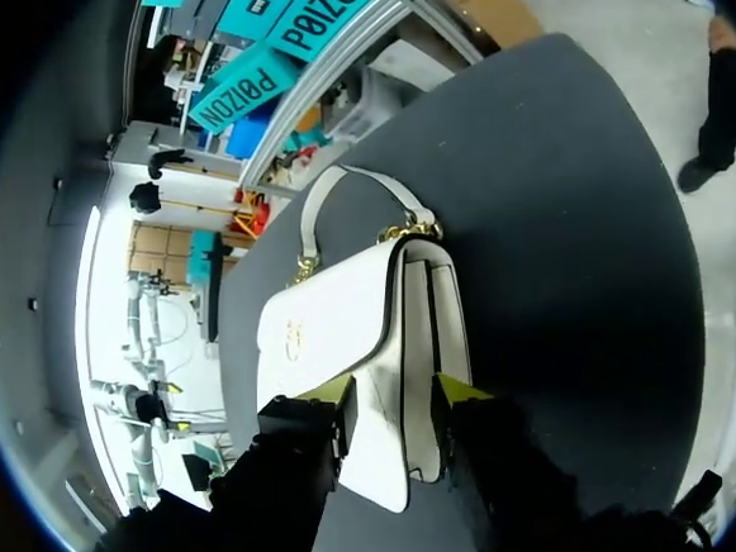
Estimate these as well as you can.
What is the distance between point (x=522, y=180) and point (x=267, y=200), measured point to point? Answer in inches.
143.4
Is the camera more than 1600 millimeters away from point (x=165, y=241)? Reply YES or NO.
YES
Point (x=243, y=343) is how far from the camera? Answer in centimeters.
55.8
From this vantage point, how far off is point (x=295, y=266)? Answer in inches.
13.3
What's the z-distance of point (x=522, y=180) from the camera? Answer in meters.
0.120
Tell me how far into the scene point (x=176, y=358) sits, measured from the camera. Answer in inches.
97.1
